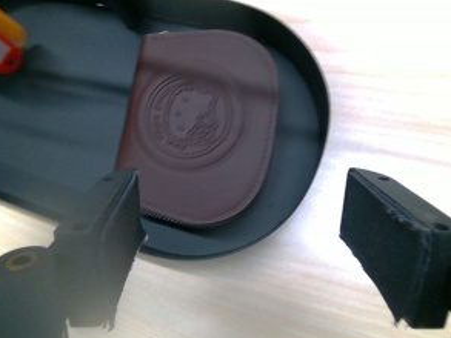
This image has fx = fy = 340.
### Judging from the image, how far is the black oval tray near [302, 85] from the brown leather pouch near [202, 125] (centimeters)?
My estimate is 6.6 centimeters.

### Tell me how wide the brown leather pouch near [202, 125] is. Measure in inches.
Around 3.6 inches across.

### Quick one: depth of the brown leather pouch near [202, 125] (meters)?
0.199 meters from the camera.

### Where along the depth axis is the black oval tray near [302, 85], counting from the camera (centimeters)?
I'd estimate 20.5 centimeters.

